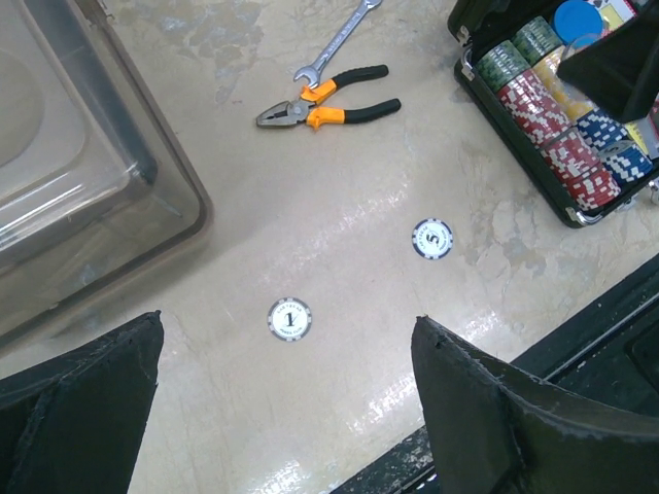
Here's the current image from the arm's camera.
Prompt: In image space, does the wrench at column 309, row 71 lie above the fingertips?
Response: Yes.

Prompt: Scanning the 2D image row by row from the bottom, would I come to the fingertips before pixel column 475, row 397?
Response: No.

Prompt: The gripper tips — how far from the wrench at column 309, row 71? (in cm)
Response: From the end effector fingertips to the wrench at column 309, row 71 it is 35.7 centimetres.

